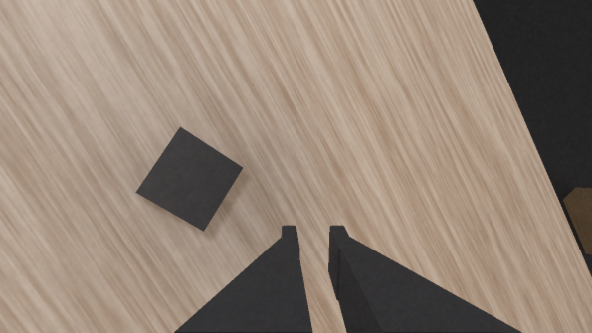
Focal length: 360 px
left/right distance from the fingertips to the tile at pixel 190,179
left 0.072 meters
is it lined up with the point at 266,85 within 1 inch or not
no
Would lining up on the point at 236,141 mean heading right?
no
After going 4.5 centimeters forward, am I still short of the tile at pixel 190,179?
yes
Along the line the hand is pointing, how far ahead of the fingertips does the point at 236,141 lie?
about 0.125 meters
